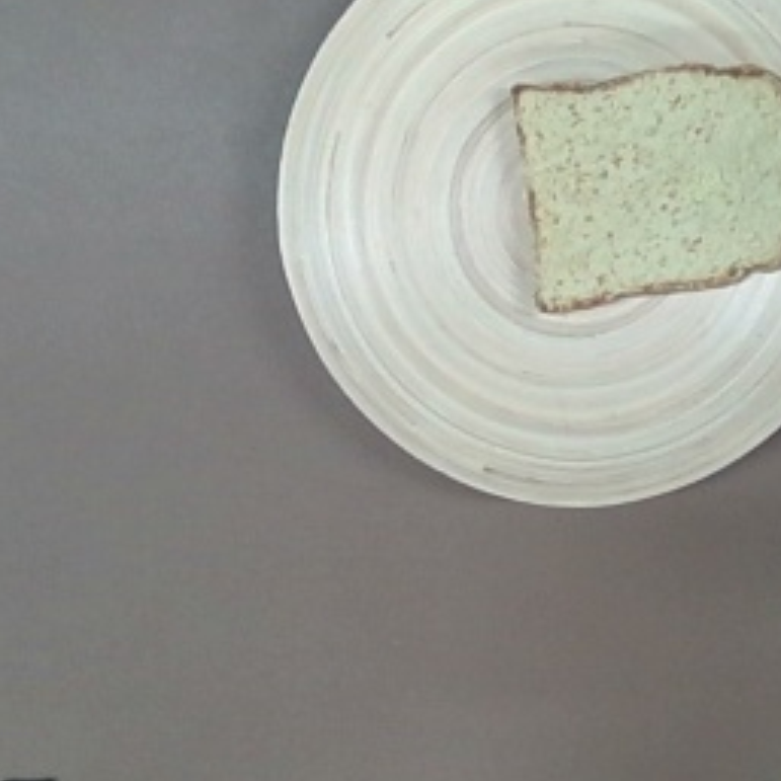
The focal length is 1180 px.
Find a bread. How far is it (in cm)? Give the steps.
Location: (673, 177)
Edge pixels: (656, 72), (684, 289)
Apparent size = √((684 − 656)² + (289 − 72)²) = 219 px
Real size ≈ 10.9 cm
Distance = focal length × real size ÷ apparent size = 1180 × 10.9 ÷ 219 = 58.7 cm
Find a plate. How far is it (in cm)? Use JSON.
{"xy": [627, 399], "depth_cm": 62.5}
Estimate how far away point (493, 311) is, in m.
0.631
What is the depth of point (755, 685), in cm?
66.7
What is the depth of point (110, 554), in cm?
67.7
